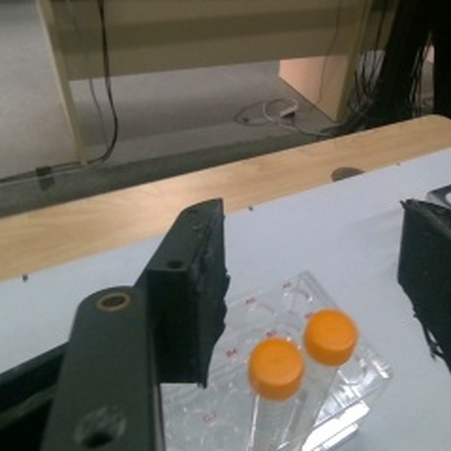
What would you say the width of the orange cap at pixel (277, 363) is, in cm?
2.0 centimeters

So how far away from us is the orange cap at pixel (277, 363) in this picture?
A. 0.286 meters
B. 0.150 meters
B

